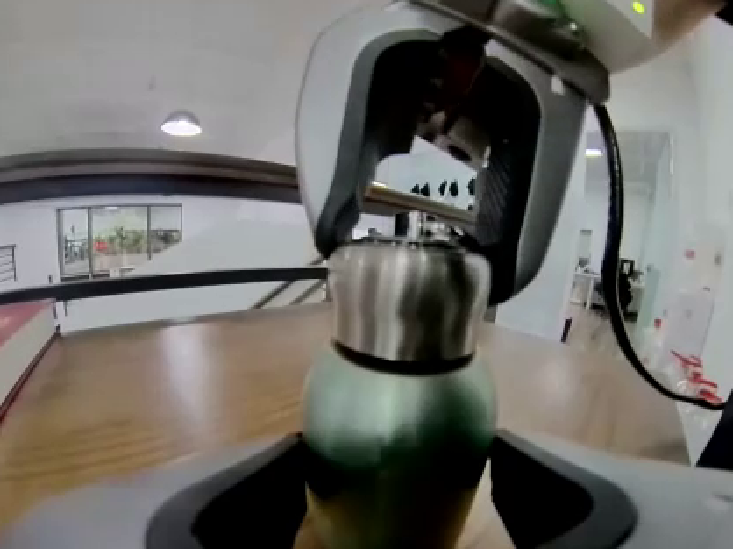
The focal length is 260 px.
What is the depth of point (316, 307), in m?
0.505
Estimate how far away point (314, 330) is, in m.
0.380
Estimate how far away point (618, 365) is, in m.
0.314
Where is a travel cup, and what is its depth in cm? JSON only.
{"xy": [397, 434], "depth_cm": 6.5}
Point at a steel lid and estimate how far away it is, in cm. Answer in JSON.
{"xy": [407, 302], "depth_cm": 6.5}
